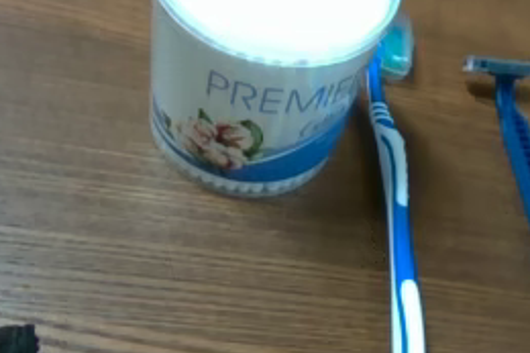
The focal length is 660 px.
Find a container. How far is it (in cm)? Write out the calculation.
Pixel: (263, 105)
Endpoints: (151, 40), (378, 40)
Size in pixels = 378 - 151 = 227 px
Real size: about 7.0 cm
Distance = focal length * real size / size in pixels = 660 * 7.0 / 227 = 20.4 cm
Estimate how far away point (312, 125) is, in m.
0.223
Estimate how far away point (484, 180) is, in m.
0.287
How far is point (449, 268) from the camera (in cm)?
25.5
